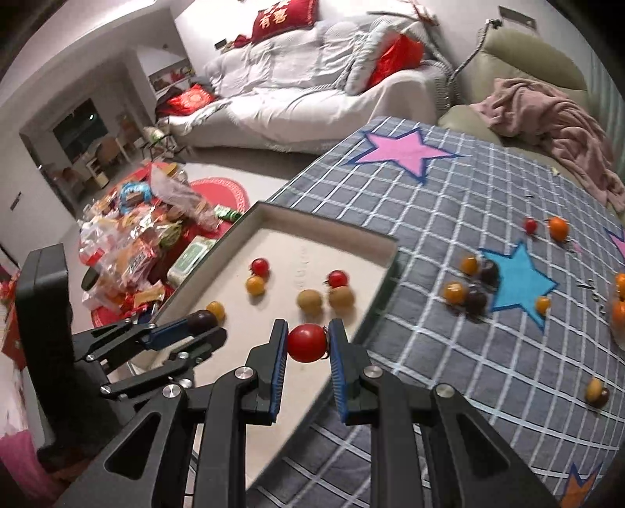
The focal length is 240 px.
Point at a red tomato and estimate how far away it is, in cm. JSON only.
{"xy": [307, 343], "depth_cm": 10.6}
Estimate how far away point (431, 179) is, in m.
0.34
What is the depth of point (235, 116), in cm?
133.2
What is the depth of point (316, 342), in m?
0.11
